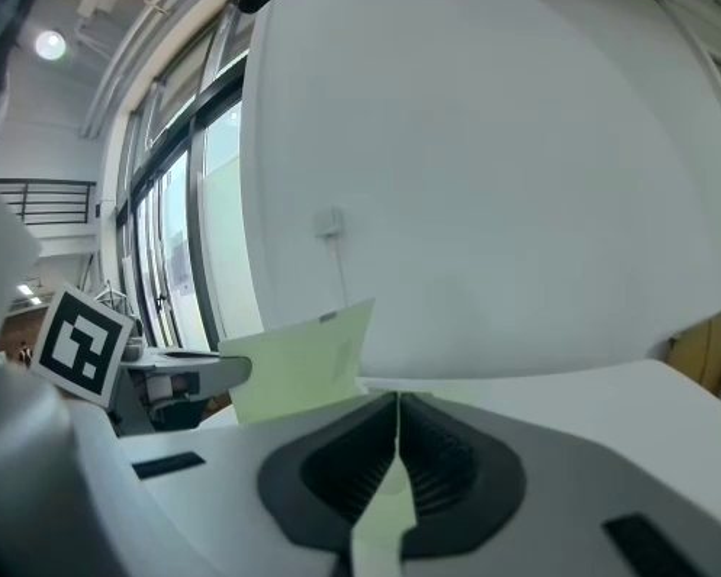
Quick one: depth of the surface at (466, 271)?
About 533 mm.
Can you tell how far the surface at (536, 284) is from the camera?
About 459 mm.
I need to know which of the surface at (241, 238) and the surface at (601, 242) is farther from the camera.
The surface at (241, 238).
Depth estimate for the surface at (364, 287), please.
About 662 mm.
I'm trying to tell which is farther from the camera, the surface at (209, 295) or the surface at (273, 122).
The surface at (209, 295).
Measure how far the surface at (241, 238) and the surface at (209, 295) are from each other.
About 545 mm.
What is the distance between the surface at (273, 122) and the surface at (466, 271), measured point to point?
About 903 mm.
